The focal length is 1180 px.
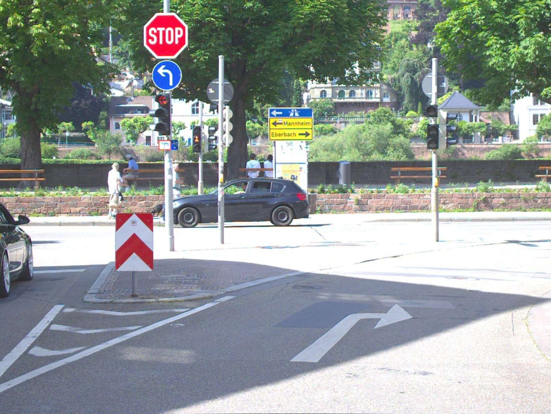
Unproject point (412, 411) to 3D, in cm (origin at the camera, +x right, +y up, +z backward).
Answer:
(96, -141, -823)

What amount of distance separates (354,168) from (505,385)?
32.3 m

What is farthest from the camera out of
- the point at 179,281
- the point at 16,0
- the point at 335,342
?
the point at 16,0

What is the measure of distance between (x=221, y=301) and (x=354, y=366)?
4.94 meters

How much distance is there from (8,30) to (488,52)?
1867 centimetres

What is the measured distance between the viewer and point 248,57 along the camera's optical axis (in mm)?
45352

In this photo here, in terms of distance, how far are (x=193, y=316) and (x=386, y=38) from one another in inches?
1188

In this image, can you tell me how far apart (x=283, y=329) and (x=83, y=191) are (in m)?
27.9

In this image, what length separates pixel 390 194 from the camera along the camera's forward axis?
131 ft

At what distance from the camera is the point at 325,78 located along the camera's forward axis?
141 feet

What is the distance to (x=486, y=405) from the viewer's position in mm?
8520

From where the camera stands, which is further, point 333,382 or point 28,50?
point 28,50

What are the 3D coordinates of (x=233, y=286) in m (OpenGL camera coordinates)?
(-0.60, -1.15, -17.05)

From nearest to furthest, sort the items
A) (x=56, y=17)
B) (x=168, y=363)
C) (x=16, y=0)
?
(x=168, y=363), (x=16, y=0), (x=56, y=17)

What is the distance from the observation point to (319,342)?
38.7 feet

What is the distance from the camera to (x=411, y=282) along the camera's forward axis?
59.8 ft

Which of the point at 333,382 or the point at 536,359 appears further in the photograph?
the point at 536,359

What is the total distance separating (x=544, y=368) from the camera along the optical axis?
10.4 metres

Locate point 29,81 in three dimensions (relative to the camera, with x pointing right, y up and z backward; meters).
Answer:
(-9.33, 4.72, -44.68)

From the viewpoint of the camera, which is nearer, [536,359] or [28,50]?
[536,359]

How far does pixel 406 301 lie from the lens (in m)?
15.7

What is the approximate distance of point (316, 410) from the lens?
27.6 ft

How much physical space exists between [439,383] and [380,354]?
5.69 feet
